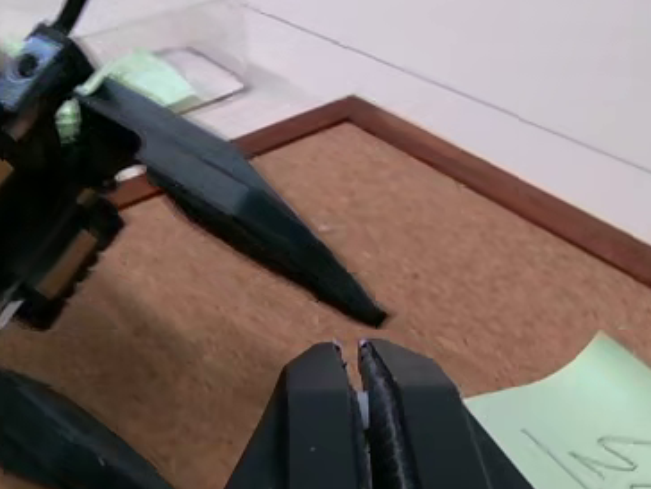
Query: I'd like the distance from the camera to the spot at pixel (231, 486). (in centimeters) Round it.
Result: about 7 centimeters
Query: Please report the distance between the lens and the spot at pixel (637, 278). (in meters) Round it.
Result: about 0.23 meters
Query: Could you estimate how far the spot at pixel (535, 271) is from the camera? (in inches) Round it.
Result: about 9 inches
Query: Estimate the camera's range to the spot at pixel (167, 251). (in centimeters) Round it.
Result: about 26 centimeters
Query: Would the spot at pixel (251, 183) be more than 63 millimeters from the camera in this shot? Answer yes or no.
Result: yes
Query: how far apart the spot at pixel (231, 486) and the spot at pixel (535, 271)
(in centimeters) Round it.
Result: about 19 centimeters
